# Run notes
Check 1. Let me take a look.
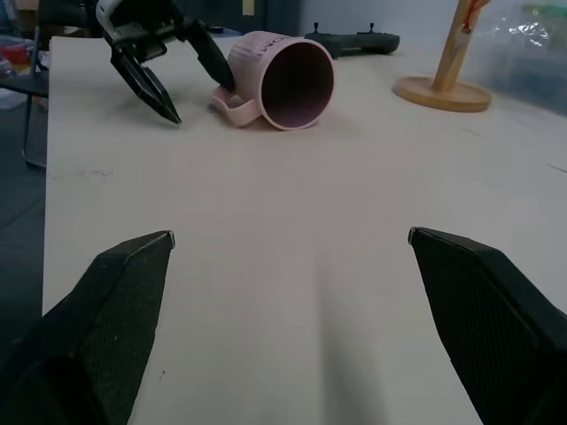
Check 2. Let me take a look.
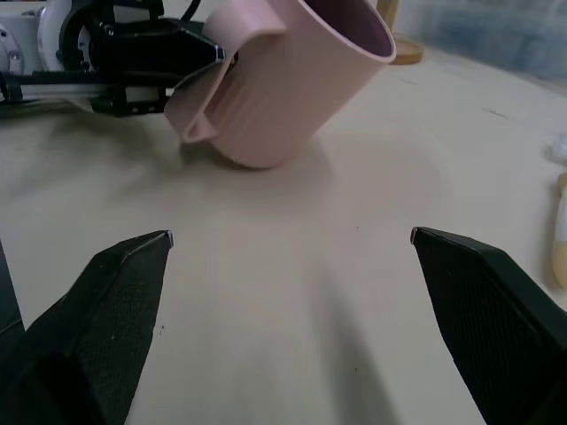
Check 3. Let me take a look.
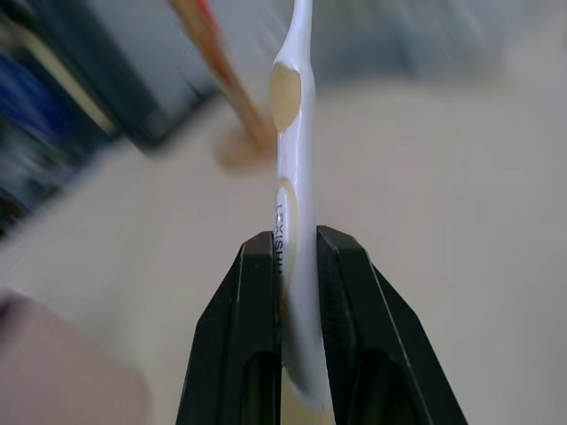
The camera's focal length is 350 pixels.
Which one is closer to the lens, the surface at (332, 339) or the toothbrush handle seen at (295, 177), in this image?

The surface at (332, 339) is the nearer one.

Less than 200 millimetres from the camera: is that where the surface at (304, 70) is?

Yes.

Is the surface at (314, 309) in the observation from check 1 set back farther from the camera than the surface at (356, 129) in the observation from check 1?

No.

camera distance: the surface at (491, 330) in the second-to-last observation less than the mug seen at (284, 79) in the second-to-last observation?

Yes.

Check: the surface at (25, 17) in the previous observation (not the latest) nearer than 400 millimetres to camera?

Yes.

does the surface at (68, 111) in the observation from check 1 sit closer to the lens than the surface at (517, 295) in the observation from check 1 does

No.

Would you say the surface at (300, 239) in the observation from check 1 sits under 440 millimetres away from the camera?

Yes.

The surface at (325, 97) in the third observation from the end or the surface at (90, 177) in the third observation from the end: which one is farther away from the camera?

That's the surface at (325, 97) in the third observation from the end.

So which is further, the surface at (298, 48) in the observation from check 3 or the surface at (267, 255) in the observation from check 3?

the surface at (298, 48) in the observation from check 3

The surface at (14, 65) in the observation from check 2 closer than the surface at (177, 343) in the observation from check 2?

No.

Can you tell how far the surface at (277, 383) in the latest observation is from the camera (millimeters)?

It's about 60 millimetres away.

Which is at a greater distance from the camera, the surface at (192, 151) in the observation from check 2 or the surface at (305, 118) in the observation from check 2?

The surface at (192, 151) in the observation from check 2, I'd say.

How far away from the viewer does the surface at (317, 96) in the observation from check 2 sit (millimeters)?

175 millimetres or so.

